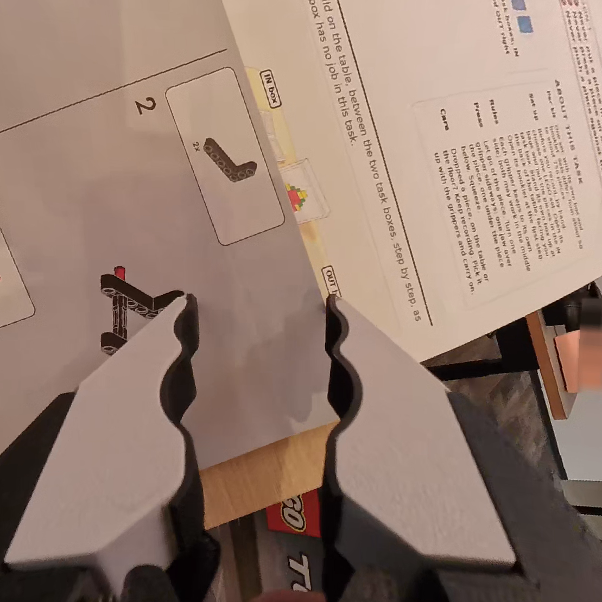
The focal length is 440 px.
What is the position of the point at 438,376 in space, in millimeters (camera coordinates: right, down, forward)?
(559, 326, 1843)

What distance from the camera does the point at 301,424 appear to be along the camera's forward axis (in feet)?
0.513

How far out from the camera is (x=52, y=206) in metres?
0.143

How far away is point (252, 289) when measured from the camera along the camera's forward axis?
0.153m

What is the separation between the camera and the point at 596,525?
4770mm

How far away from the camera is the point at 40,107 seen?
0.468ft

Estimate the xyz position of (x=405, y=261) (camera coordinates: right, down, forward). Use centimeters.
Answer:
(3.9, -1.4, 17.3)

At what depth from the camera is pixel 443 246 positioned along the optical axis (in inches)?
7.10

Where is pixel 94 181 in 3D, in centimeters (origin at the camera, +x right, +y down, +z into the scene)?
(-7.0, -3.9, 14.5)

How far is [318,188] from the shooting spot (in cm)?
16.2

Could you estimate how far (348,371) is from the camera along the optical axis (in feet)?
0.330

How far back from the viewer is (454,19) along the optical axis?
0.194 metres

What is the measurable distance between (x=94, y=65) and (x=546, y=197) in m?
0.193
